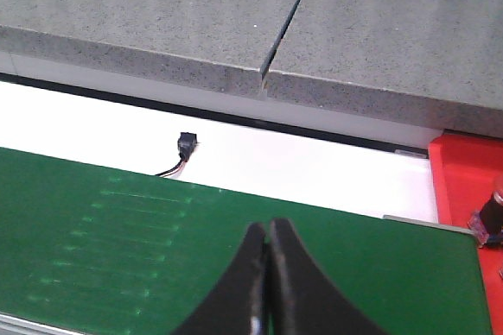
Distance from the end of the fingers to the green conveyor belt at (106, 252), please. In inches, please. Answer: 10.0 in
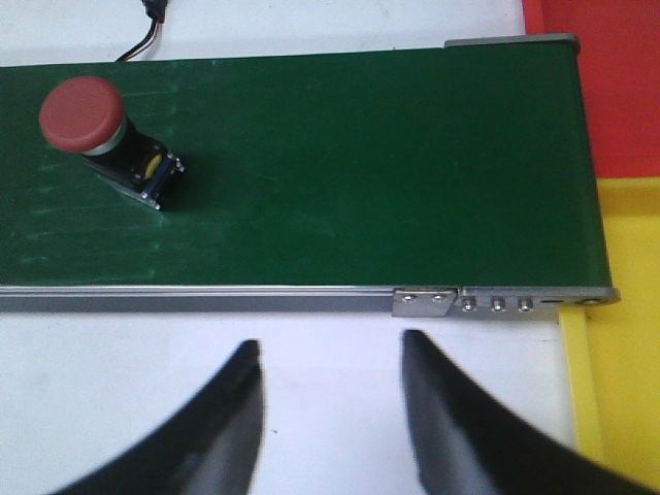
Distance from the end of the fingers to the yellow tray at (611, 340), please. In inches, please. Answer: 10.2 in
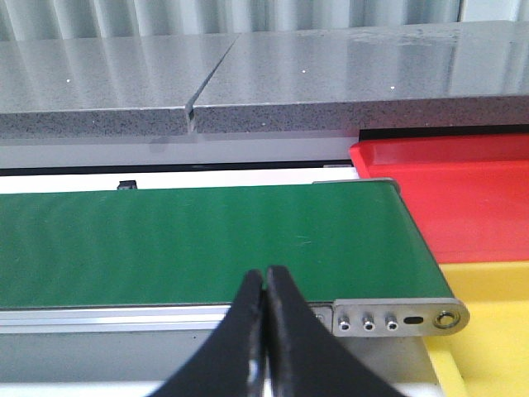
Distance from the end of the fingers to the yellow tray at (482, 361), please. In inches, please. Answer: 9.6 in
